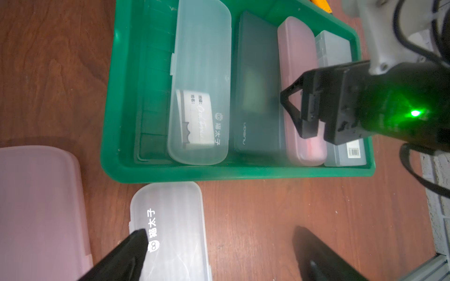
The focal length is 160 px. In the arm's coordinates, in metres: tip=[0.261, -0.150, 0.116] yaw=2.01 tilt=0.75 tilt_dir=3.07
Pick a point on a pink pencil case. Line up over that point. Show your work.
Pink pencil case: at (307, 150)
Spot straight below the gripper: (189, 206)
Gap right in the picture ≈ 0.156 m
Gap up in the picture ≈ 0.062 m
Picture right, in the arm's axes = (cos(yaw), sin(yaw)) = (cos(2.01), sin(2.01)) = (-0.425, 0.905)
Picture up, in the arm's axes = (-sin(yaw), cos(yaw)) = (-0.905, -0.425)
Move = gap right · picture right + gap up · picture up = 0.156 · (-0.425, 0.905) + 0.062 · (-0.905, -0.425) = (-0.122, 0.115) m
Target = tip + move = (0.261, -0.150) + (-0.122, 0.115) = (0.139, -0.035) m
Distance to move = √((-0.122)² + 0.115²) = 0.168 m
Already lined up (within 0.02 m)? 0.168 ≥ 0.02, so no
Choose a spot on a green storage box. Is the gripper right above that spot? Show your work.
Green storage box: at (144, 24)
Spot straight below the gripper: (189, 206)
Gap right in the picture ≈ -0.058 m
Gap up in the picture ≈ 0.201 m
Picture right, in the arm's axes = (cos(yaw), sin(yaw)) = (cos(2.01), sin(2.01)) = (-0.425, 0.905)
Picture up, in the arm's axes = (-sin(yaw), cos(yaw)) = (-0.905, -0.425)
Move = gap right · picture right + gap up · picture up = -0.058 · (-0.425, 0.905) + 0.201 · (-0.905, -0.425) = (-0.157, -0.138) m
Target = tip + move = (0.261, -0.150) + (-0.157, -0.138) = (0.104, -0.288) m
Distance to move = √((-0.157)² + (-0.138)²) = 0.209 m
Lined up (within 0.02 m)? 0.209 ≥ 0.02, so no
